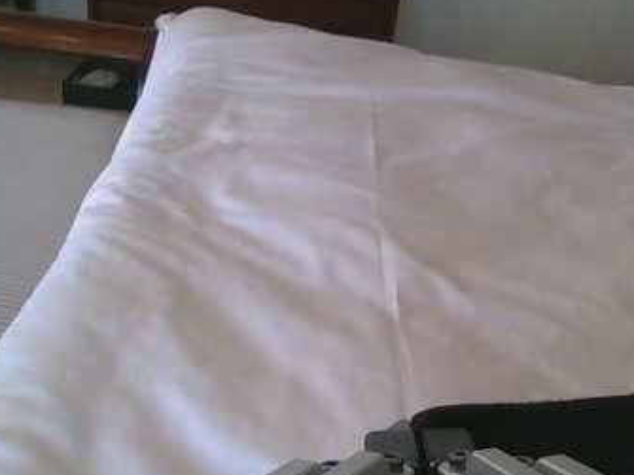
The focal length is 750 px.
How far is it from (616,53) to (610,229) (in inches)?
114.92

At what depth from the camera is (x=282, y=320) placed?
1.977 ft

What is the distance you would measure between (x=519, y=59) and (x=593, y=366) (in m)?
3.07

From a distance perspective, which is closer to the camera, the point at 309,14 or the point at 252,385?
the point at 252,385

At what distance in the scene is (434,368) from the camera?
0.55m

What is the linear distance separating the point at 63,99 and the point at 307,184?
2141mm

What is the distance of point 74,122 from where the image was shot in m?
1.38

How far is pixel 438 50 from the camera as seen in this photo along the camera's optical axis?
341.5 centimetres

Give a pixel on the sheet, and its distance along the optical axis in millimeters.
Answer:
[334,186], 822 millimeters

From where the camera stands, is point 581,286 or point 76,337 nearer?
point 76,337

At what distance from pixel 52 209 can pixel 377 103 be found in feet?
1.59

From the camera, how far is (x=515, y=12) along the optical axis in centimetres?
333.0

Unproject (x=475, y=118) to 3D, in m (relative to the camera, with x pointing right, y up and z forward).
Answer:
(0.234, 0.175, 1.088)

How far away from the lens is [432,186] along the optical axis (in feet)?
2.81

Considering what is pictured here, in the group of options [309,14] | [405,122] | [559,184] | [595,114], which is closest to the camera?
[559,184]

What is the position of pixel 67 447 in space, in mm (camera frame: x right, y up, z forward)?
(-152, -129, 461)

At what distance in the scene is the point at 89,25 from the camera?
1.46 m

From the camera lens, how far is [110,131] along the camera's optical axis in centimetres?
136.1
